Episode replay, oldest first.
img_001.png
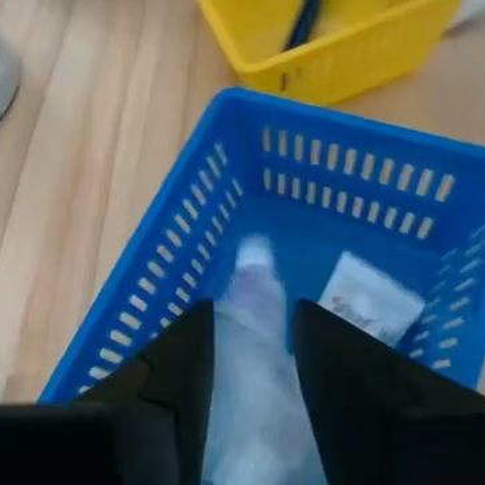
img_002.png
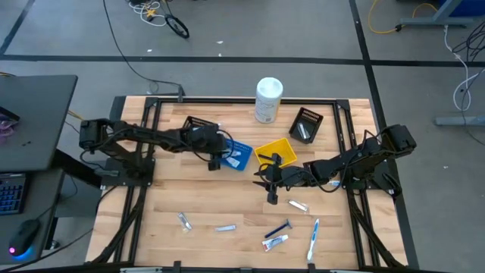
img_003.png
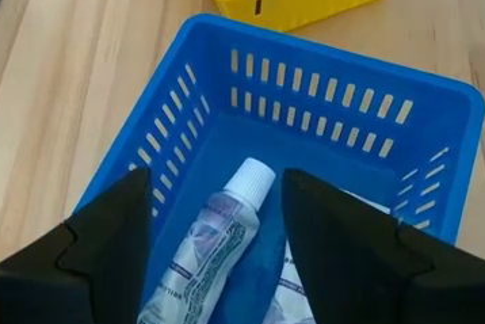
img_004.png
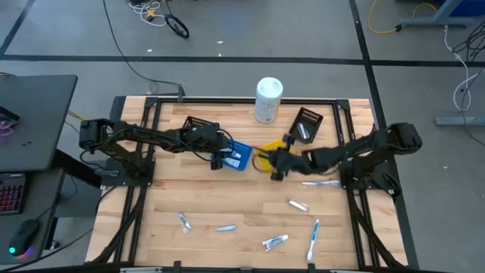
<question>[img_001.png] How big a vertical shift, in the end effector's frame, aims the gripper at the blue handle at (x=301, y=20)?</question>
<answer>91 millimetres up in the wrist view.</answer>
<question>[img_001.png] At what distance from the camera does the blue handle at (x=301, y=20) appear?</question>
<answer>Roughly 241 millimetres.</answer>
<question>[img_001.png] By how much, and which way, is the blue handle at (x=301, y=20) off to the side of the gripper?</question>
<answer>36 millimetres to the right or so.</answer>
